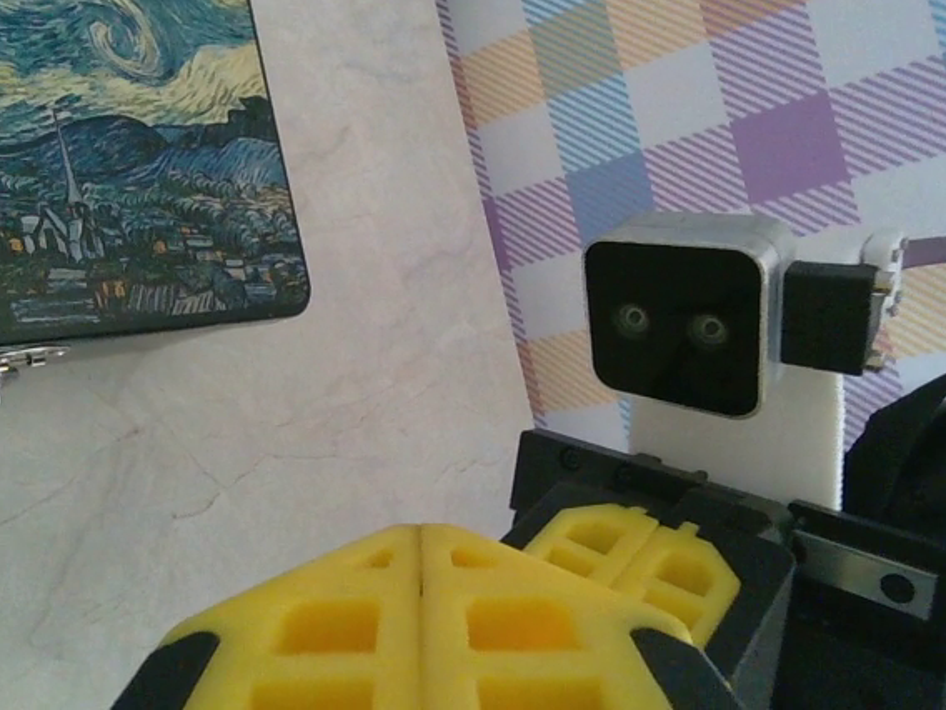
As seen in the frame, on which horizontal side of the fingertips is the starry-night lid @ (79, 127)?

left

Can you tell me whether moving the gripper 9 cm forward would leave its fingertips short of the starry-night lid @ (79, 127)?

Yep.

